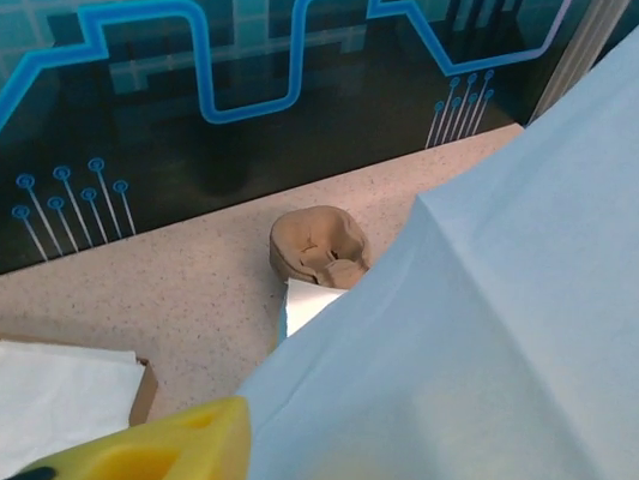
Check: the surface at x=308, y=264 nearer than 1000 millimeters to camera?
Yes
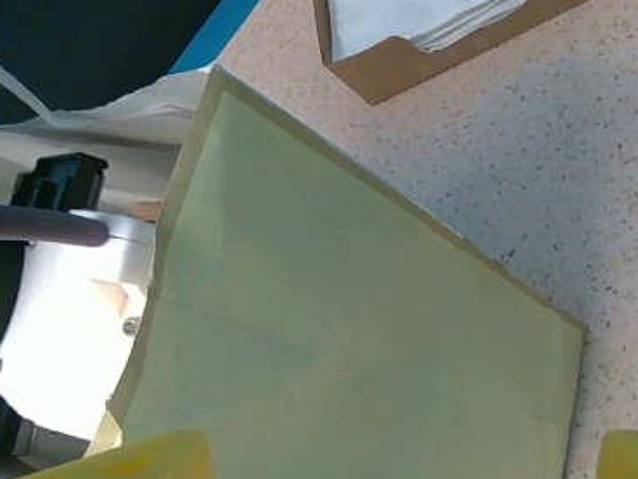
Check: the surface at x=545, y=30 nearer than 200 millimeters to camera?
No
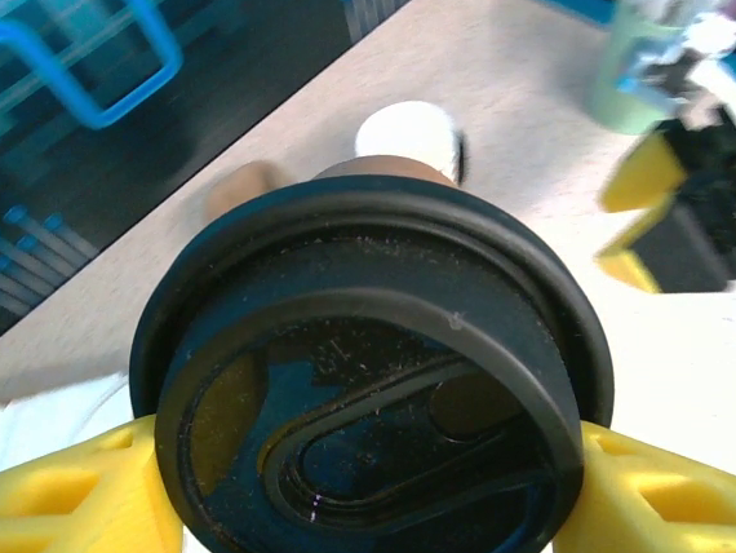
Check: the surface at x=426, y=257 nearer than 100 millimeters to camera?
Yes
